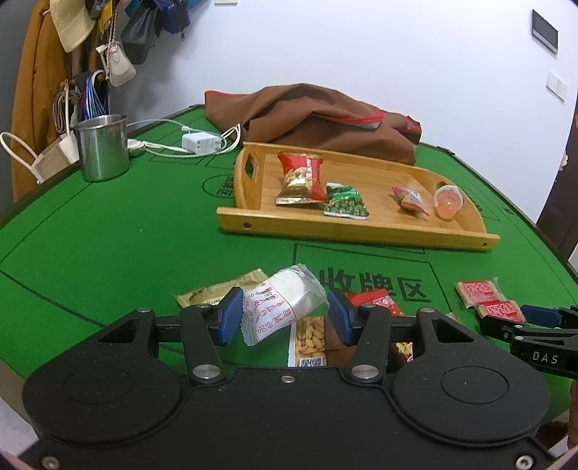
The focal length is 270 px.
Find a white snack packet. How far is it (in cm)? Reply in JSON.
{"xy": [280, 307], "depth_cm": 14.9}
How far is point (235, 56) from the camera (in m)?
0.80
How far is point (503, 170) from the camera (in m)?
0.90
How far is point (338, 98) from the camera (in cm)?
50.1
